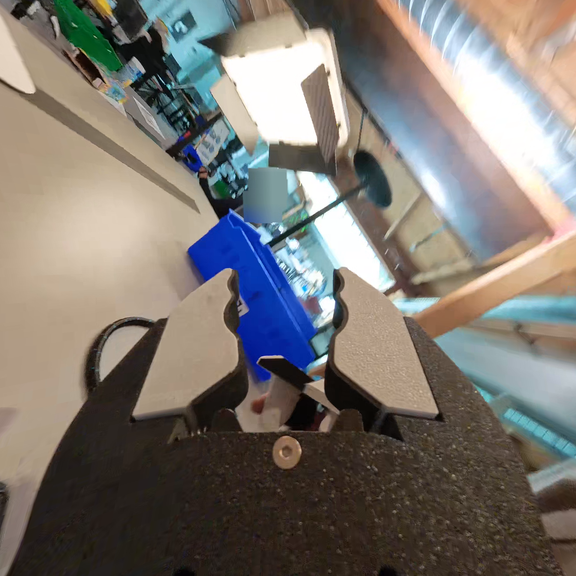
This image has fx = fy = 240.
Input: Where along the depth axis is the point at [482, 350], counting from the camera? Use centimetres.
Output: 360.5cm.
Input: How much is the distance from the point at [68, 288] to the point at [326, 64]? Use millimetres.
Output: 536mm.
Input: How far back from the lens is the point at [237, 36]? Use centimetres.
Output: 44.5cm.
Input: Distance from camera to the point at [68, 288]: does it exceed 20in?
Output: Nope.
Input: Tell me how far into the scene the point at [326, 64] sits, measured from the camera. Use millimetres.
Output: 441mm.
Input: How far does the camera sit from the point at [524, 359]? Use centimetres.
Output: 288.7cm.
